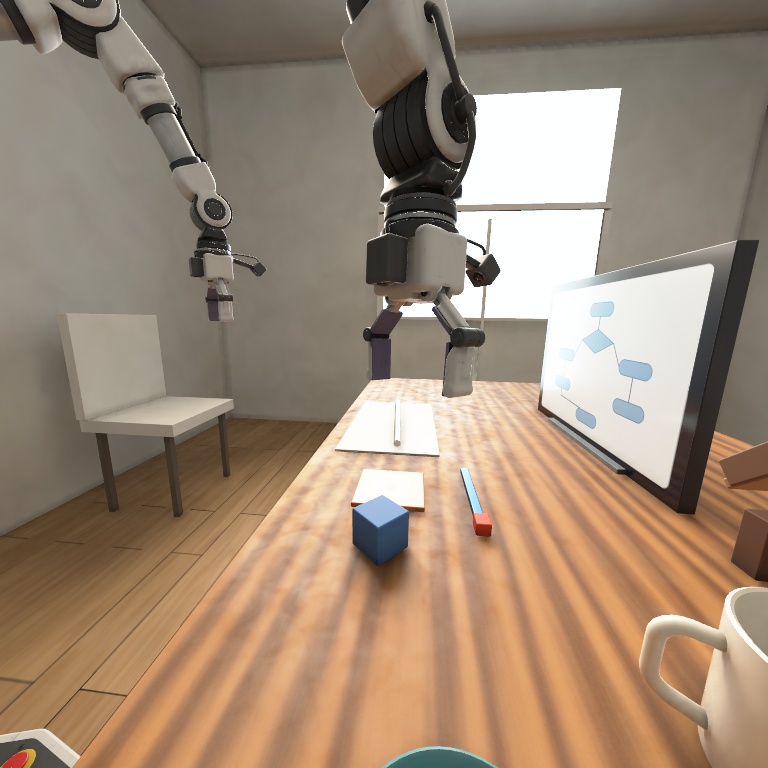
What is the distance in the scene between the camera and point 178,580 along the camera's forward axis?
3.994 ft

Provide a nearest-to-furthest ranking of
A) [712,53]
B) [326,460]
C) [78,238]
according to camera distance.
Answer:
[326,460] < [78,238] < [712,53]

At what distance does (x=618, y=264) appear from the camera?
257.2 cm

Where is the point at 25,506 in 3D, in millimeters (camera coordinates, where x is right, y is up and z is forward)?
(-1735, -593, 1533)

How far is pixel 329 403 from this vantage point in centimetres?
306.2

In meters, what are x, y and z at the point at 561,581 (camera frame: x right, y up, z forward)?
(0.193, -0.214, 0.344)

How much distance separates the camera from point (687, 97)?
2.31 m

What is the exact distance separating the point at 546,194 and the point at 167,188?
2845 mm

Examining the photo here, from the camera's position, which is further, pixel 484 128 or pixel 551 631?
pixel 484 128

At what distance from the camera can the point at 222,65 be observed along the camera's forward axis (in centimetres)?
257.6

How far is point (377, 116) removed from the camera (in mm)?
264

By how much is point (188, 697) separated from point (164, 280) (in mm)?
2736

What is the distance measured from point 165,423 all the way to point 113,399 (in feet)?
1.40

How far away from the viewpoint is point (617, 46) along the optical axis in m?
2.30

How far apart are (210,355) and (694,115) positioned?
13.969ft

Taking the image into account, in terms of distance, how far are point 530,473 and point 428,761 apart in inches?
19.15

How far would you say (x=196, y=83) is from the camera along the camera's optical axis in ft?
8.44

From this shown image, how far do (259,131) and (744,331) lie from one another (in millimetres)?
4134

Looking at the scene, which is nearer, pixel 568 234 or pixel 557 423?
pixel 557 423

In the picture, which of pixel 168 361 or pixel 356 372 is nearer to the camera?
pixel 168 361

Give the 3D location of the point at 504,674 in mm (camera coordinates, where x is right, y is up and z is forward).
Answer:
(96, -231, 252)

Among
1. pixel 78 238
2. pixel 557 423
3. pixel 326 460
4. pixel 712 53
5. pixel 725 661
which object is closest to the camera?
pixel 725 661

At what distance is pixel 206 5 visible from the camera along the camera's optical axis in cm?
208.1
